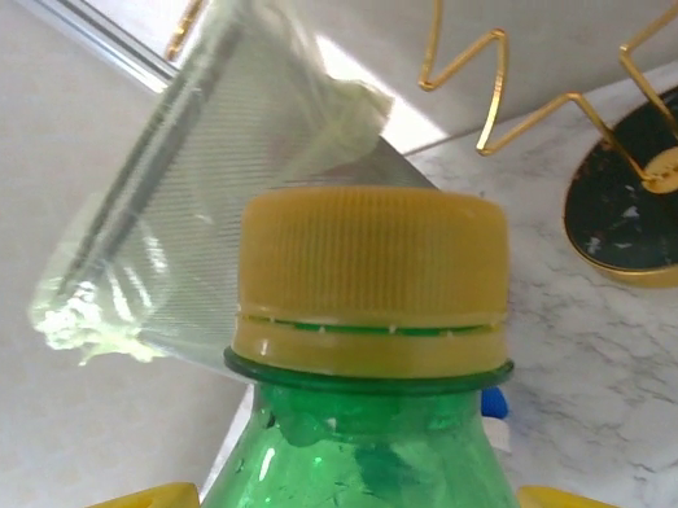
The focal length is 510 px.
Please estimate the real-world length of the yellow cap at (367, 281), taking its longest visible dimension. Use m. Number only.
0.040
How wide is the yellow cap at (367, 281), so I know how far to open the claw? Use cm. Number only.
2.6
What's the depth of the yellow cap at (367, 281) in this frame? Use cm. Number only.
6.8
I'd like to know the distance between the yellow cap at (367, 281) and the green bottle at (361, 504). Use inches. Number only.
1.2
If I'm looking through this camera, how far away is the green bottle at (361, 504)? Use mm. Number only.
68
